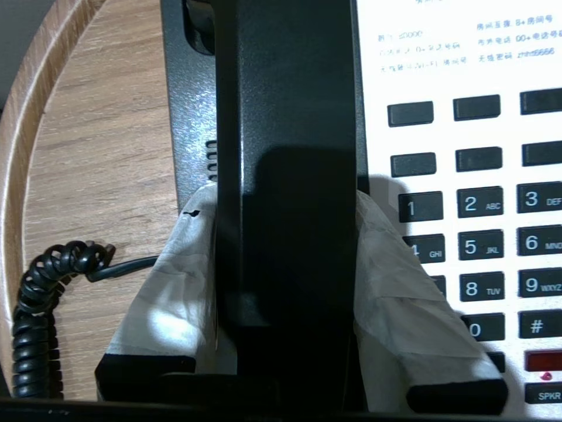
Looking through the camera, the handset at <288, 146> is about 110 mm away.
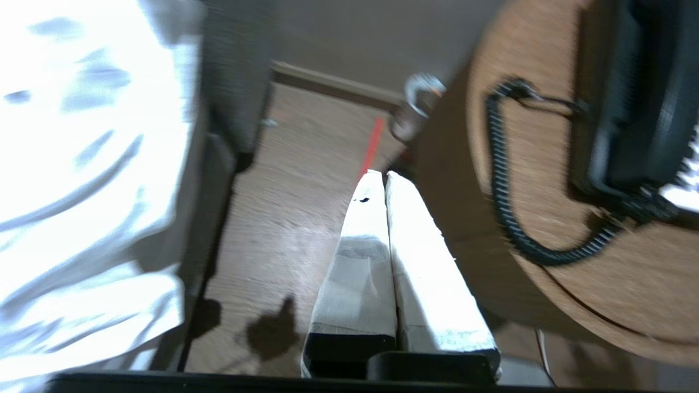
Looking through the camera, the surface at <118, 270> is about 315 mm away.
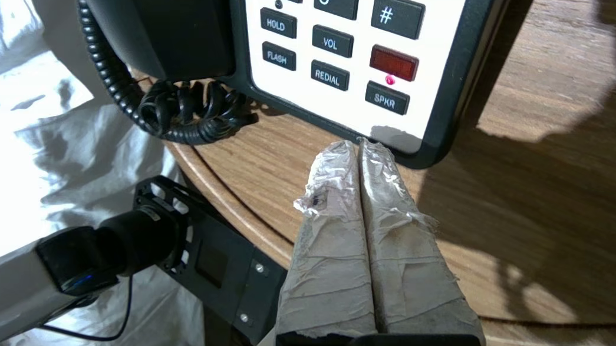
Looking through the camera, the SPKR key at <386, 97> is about 117 mm away.
